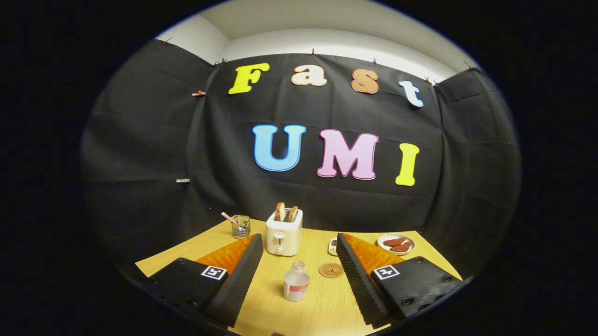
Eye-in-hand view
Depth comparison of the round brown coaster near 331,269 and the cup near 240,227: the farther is the cup.
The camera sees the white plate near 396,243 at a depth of 54.8 centimetres.
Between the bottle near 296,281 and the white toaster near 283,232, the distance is 23.1 centimetres.
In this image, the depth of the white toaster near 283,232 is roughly 47.4 centimetres.
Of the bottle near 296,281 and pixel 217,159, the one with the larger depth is pixel 217,159.
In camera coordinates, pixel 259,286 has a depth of 30.9 centimetres.
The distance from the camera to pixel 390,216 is 84.3 centimetres.
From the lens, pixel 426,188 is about 83.5 centimetres away.
